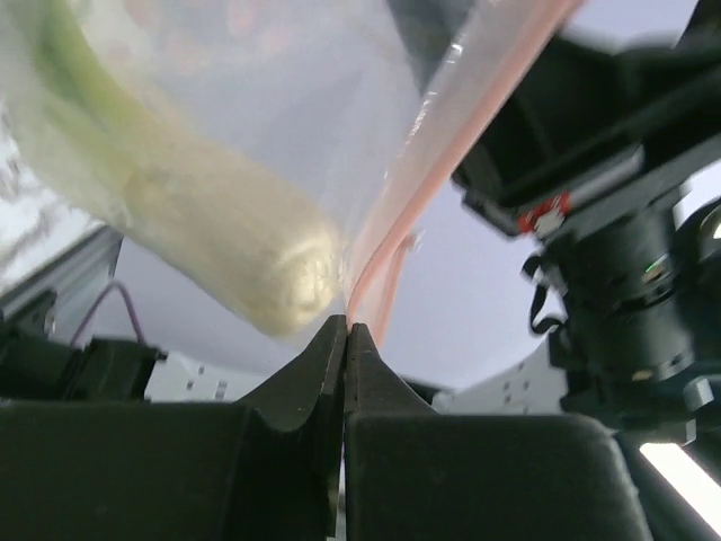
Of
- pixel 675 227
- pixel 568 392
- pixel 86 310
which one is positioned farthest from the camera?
pixel 86 310

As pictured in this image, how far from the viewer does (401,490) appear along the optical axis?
0.099 feet

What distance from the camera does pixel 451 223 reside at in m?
0.750

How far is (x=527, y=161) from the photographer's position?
6.33 inches

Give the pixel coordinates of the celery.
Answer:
(204,215)

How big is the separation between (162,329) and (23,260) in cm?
36.5

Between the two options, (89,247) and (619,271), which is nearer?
(619,271)

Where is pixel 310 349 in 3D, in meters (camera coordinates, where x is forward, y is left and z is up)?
(0.111, 0.013, -0.019)

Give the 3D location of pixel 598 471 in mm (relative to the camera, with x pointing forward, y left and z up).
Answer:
(32, -17, -14)

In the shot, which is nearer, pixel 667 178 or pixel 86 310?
pixel 667 178

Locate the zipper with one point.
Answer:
[417, 192]

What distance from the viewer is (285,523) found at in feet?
0.197

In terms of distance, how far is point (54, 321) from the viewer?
20.73 inches

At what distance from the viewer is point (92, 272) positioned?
0.626 m

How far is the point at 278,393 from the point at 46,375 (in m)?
0.422

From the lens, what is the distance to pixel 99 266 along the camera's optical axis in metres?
0.653

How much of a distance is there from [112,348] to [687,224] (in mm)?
457

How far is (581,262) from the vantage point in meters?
0.187

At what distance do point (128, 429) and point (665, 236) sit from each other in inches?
7.97
